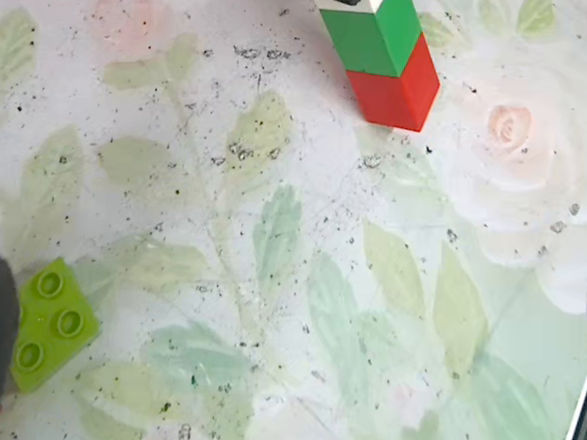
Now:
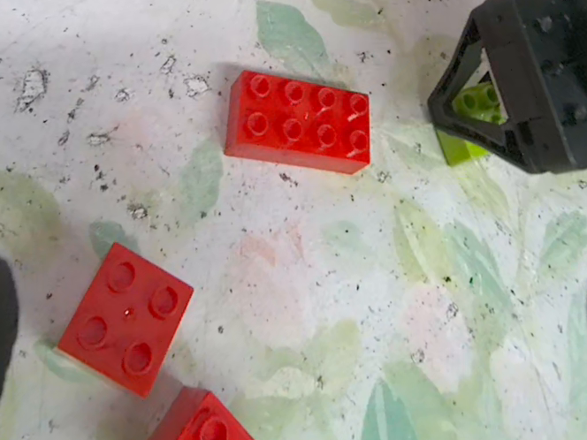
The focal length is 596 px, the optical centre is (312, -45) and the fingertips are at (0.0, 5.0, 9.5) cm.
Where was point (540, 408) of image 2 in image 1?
[316, 432]
